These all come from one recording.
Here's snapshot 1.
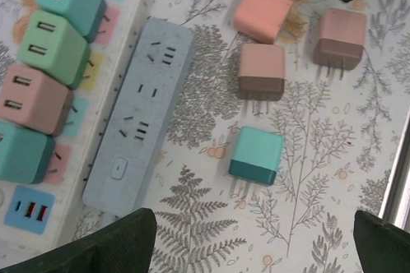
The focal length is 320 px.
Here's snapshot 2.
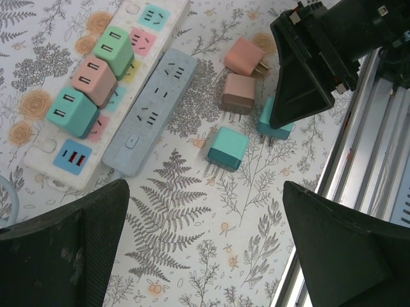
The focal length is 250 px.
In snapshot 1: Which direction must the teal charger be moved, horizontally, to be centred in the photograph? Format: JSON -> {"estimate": "right"}
